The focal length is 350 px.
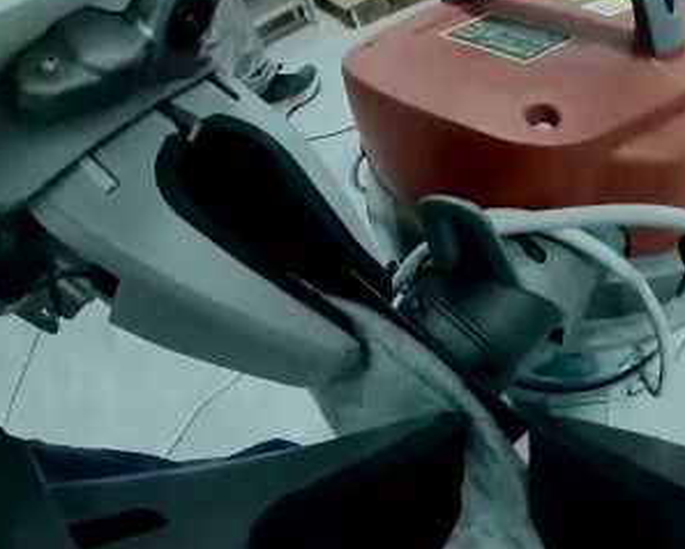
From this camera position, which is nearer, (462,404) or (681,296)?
(462,404)

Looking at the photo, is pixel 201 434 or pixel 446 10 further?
pixel 201 434

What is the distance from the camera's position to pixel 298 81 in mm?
1217

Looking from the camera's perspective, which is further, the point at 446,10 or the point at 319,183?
the point at 446,10

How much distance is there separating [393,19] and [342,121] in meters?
0.676

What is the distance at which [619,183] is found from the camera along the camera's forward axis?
0.317 ft

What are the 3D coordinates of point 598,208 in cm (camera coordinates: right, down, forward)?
(8.1, -2.1, 8.9)

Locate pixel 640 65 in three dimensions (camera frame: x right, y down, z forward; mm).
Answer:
(114, -89, 91)

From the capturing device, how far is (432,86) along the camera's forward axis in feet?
0.424

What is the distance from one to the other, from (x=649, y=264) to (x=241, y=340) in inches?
6.75

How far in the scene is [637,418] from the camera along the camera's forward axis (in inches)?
12.91

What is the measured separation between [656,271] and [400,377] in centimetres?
13.0

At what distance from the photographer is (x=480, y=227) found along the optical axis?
0.333 feet

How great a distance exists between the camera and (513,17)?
0.470 ft

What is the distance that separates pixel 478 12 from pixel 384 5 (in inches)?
57.14

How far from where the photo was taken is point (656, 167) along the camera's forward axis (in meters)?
0.089

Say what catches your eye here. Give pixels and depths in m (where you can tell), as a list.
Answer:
- thin dark grey sheet (485,517)
- red vacuum cleaner (536,102): 0.101 m
- black fitting (478,301): 0.123 m

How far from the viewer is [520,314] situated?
0.119 m
